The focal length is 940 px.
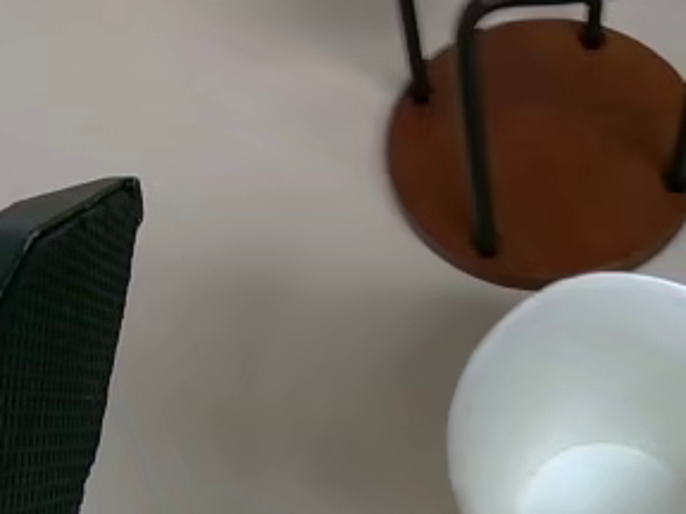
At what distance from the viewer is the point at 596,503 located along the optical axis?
0.840 ft

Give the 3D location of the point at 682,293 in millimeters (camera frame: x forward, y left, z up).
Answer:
(201, -72, -8)

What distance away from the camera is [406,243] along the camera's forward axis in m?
0.313

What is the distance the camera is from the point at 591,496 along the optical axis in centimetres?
25.7

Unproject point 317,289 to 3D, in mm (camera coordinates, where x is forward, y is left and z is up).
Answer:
(310, 8, -10)

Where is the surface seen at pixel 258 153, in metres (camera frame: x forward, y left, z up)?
(0.338, 0.030, 0.038)

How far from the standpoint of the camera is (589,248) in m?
0.293

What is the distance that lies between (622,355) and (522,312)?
0.034 metres

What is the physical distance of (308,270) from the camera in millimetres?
314

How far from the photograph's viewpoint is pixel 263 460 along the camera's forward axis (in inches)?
11.22

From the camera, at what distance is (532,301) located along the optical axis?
0.204 m

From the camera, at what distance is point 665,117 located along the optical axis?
0.308 meters

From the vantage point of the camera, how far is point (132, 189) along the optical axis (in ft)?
0.340
